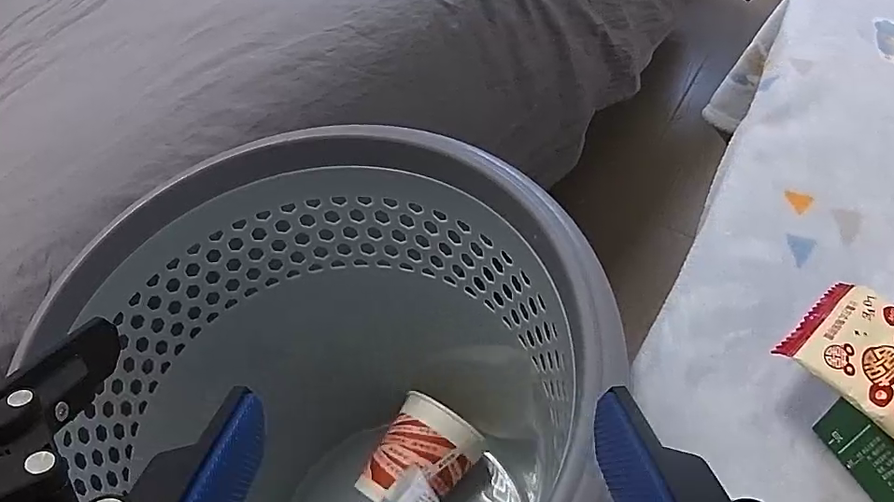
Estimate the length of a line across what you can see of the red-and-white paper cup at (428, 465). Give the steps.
True size ~ 6.1 cm
Endpoints: (382, 436), (456, 483)
Size in the image = sqrt((456 - 382)**2 + (483 - 436)**2) = 88 px
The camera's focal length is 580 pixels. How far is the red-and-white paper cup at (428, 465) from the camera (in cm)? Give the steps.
Distance = focal length * true size / size in the image = 580 * 6.1 / 88 = 40.2 cm
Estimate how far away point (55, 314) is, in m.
0.238
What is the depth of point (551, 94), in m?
0.536
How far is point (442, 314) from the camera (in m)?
0.335
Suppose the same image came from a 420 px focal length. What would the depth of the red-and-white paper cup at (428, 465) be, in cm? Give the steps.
Distance = focal length * true size / size in the image = 420 * 6.1 / 88 = 29.1 cm
